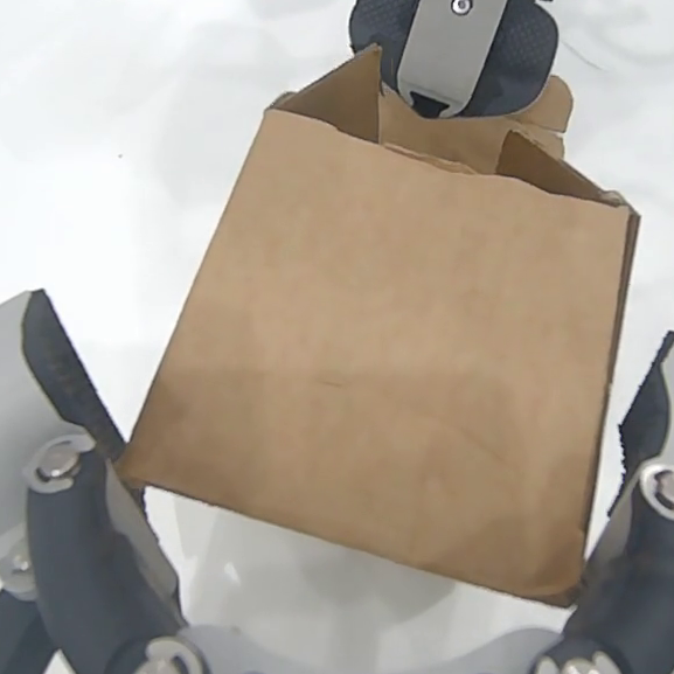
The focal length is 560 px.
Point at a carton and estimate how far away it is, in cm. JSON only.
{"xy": [412, 266], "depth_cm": 10.3}
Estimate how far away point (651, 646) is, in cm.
6.4
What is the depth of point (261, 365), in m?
0.098
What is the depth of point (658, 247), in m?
0.205
